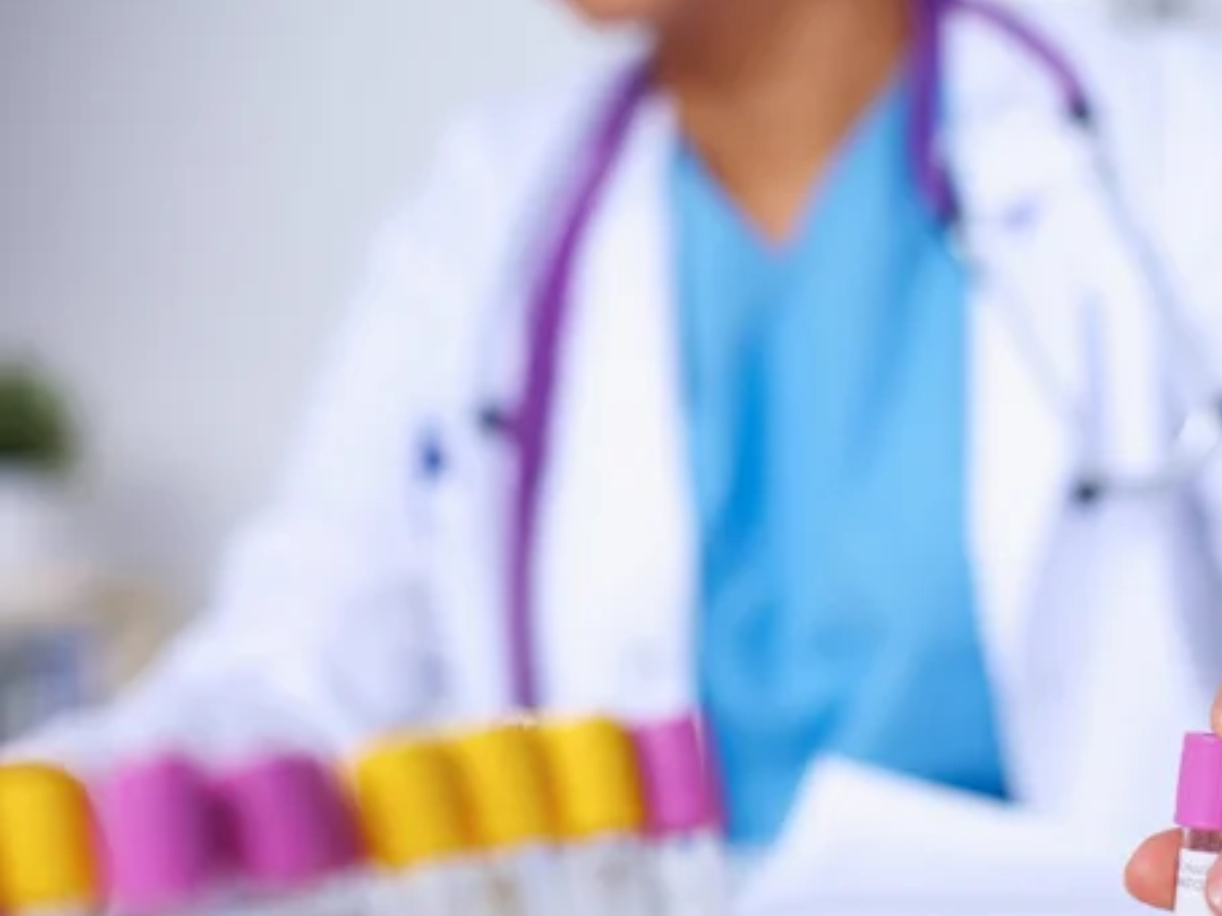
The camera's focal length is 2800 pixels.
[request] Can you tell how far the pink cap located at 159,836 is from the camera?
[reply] 35.0 cm
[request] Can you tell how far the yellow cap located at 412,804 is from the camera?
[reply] 36.6 cm
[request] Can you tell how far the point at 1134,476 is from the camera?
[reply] 53.0 cm
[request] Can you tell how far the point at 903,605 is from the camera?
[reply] 53.0 cm
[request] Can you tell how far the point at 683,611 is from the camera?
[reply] 54.8 cm
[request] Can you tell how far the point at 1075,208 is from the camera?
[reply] 54.5 cm
